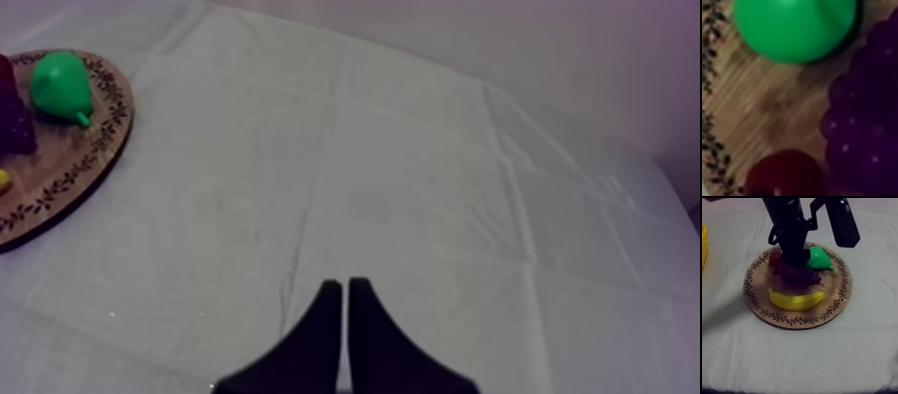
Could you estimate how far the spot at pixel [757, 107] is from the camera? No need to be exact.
13 inches
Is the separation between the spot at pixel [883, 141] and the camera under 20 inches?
yes
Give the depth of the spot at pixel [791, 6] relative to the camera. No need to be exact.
10 inches
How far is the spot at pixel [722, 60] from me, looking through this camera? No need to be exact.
13 inches
